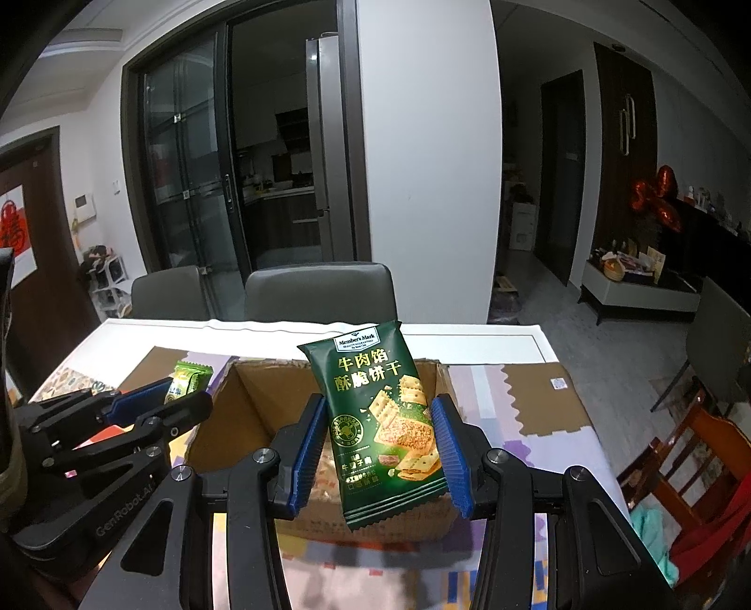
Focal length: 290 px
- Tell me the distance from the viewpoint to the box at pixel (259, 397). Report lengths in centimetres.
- 32.2 centimetres
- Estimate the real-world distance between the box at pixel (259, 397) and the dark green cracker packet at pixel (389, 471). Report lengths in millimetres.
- 269 millimetres
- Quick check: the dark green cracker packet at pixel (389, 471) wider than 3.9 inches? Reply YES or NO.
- NO
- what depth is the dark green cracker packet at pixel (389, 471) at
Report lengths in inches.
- 4.0 inches
